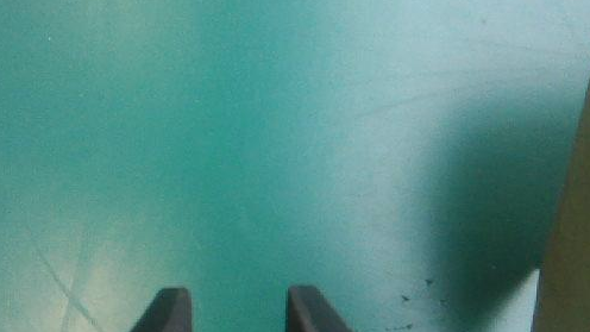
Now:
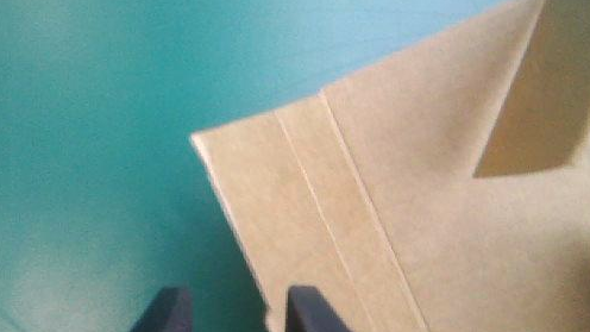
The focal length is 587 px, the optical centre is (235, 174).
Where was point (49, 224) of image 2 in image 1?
[127, 220]
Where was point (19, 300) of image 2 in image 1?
[92, 291]
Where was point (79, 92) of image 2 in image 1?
[166, 94]
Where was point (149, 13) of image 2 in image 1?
[240, 22]
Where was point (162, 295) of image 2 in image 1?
on the gripper
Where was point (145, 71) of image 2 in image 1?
[232, 80]
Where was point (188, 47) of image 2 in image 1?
[277, 58]
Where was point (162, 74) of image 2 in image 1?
[248, 83]
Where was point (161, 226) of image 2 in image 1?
[235, 233]
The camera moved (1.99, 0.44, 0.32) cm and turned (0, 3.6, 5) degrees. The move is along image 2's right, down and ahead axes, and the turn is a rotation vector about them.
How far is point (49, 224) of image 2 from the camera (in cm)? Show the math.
Match in image 1: (127, 220)
Lens distortion: small
Without the rotation = (127, 220) rotated by (0, -3.6, -5) degrees = (93, 232)
Disparity in x = 93 - 49 = 44 px
Pixels from centre = 93 - 235 = -142 px
Depth = (focal length * move right - pixels from centre * move ahead) / disparity = (587 * 1.99 - (-142) * 0.32) / 44 = (1168.13 - (-45.44)) / 44 = 1213.57 / 44 = 27.6 cm
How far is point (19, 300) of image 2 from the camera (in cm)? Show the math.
Match in image 1: (92, 291)
Lens distortion: small
Without the rotation = (92, 291) rotated by (0, -3.6, -5) degrees = (63, 307)
Disparity in x = 63 - 19 = 44 px
Pixels from centre = 63 - 235 = -172 px
Depth = (focal length * move right - pixels from centre * move ahead) / disparity = (587 * 1.99 - (-172) * 0.32) / 44 = (1168.13 - (-55.04)) / 44 = 1223.17 / 44 = 27.8 cm
